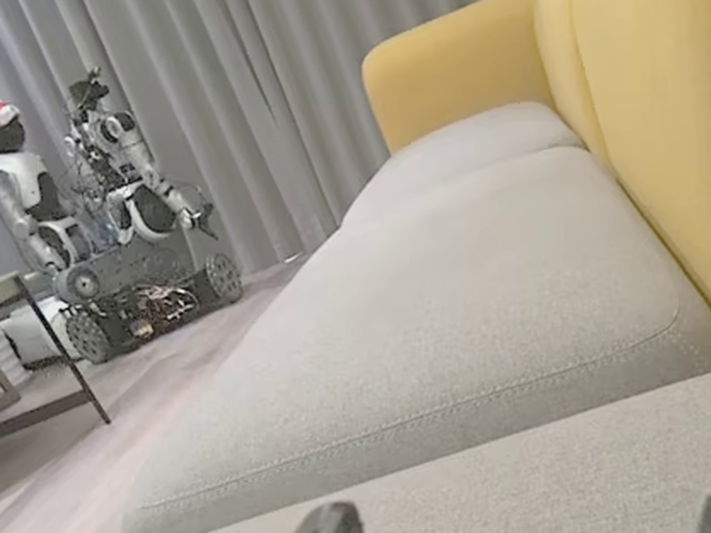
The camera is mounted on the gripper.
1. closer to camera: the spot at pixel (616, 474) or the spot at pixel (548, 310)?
That would be the spot at pixel (616, 474).
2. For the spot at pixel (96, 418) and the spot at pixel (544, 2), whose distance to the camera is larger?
The spot at pixel (96, 418), by depth.
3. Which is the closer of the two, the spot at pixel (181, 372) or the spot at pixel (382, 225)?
Looks like the spot at pixel (382, 225).
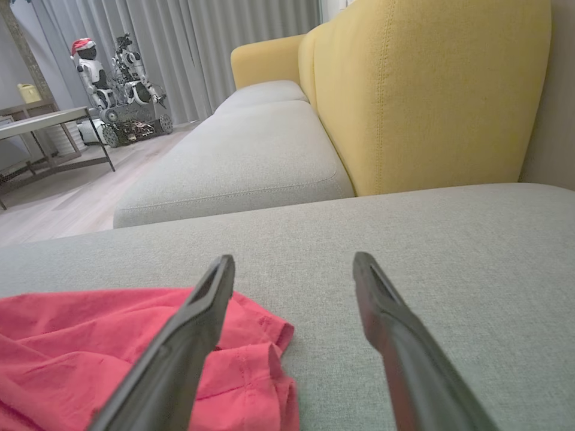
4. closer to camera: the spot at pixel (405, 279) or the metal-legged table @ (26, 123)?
That would be the spot at pixel (405, 279).
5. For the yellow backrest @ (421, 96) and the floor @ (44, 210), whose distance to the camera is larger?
The floor, by depth.
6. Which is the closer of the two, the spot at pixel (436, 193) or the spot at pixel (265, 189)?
Looks like the spot at pixel (436, 193).
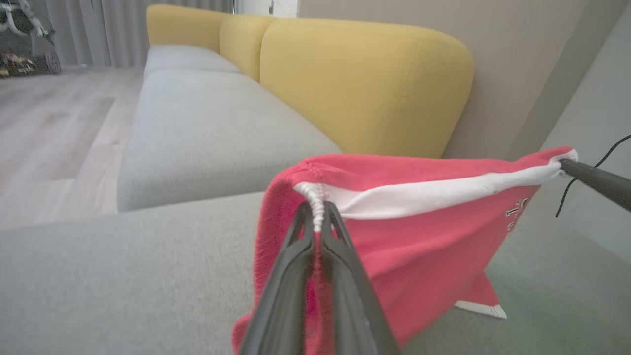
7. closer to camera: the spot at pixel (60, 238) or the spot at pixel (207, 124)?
That would be the spot at pixel (60, 238).
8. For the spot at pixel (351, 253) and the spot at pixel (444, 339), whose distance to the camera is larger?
The spot at pixel (444, 339), by depth.
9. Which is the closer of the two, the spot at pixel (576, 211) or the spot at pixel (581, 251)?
Looks like the spot at pixel (581, 251).
